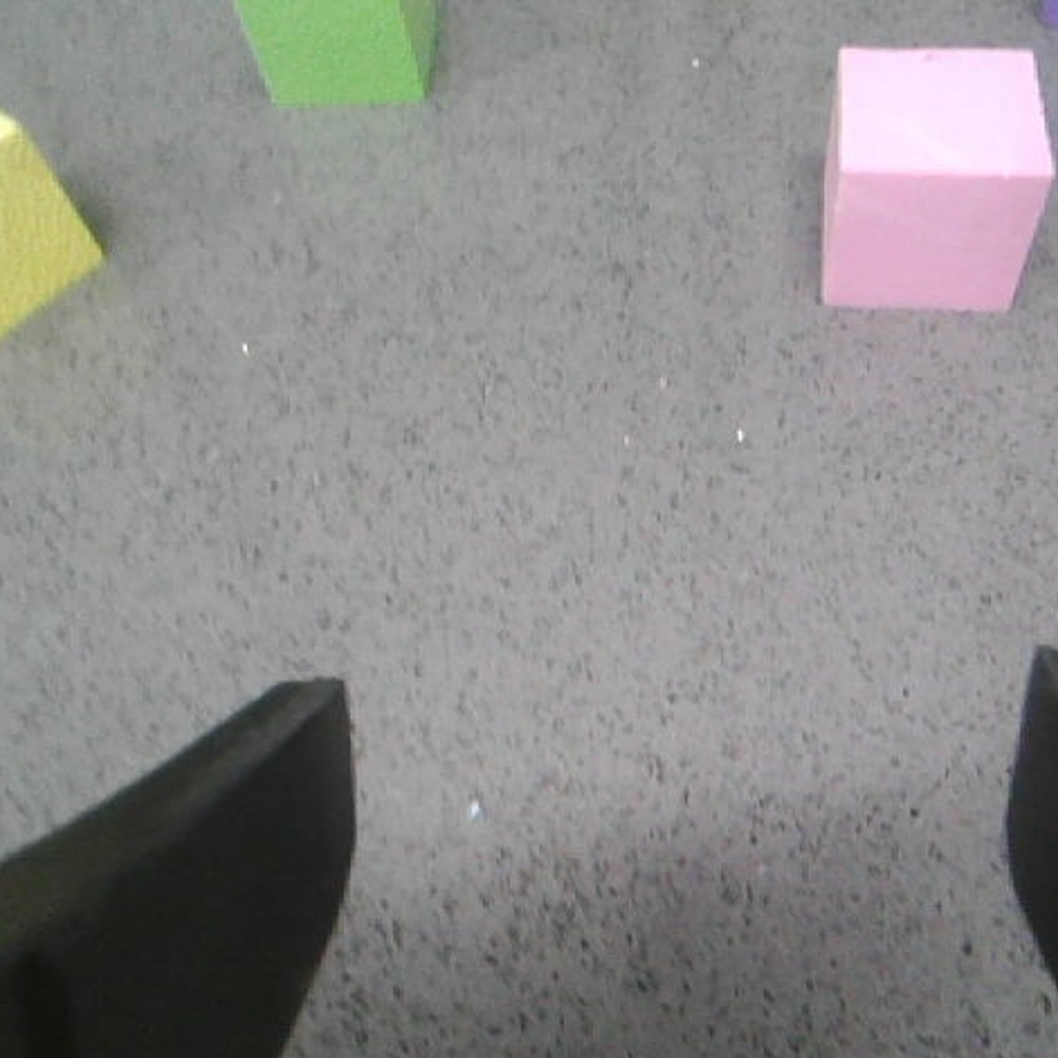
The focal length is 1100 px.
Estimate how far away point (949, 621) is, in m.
0.308
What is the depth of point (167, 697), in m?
0.301
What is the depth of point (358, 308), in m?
0.379
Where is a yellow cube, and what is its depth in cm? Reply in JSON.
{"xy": [5, 221], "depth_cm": 35.8}
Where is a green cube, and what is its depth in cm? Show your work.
Location: (340, 46)
Opposite edges: (254, 53), (434, 53)
Size in the image = 434 - 254 = 180 px
Real size: about 6.8 cm
Depth = focal length * real size / size in the image = 1100 * 6.8 / 180 = 41.6 cm
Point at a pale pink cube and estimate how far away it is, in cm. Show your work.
Location: (937, 178)
Opposite edges: (933, 307), (943, 47)
Size in the image = sqrt((943 - 933)^2 + (307 - 47)^2) = 260 px
Real size: about 8.1 cm
Depth = focal length * real size / size in the image = 1100 * 8.1 / 260 = 34.3 cm
